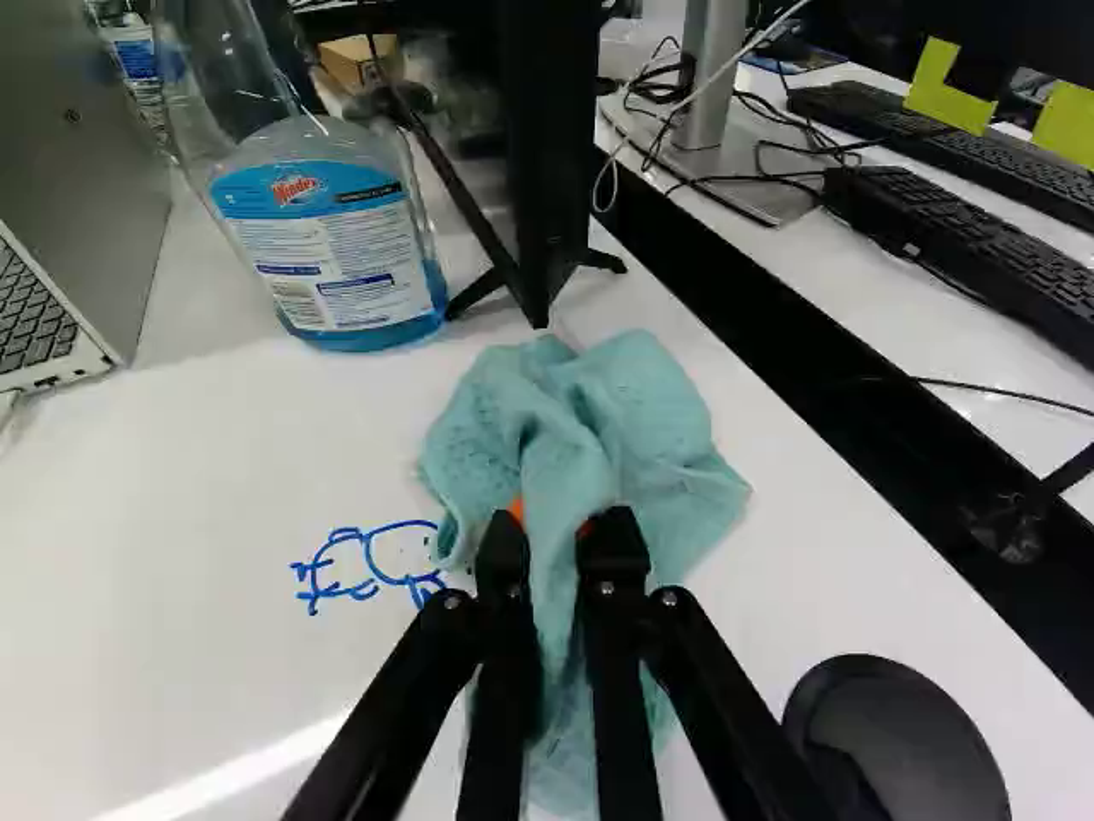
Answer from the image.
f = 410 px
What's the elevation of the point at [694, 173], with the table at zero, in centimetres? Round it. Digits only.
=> 2
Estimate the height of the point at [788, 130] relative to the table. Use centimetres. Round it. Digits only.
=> 2
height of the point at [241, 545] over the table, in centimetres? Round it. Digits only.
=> 0
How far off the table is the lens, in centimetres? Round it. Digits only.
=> 20
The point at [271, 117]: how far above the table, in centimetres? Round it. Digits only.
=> 14
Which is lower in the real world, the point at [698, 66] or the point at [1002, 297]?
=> point at [1002, 297]
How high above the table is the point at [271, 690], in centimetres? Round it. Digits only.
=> 0
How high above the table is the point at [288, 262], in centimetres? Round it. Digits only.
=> 7
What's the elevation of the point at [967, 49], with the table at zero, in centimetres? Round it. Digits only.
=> 14
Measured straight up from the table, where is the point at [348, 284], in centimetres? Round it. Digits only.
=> 6
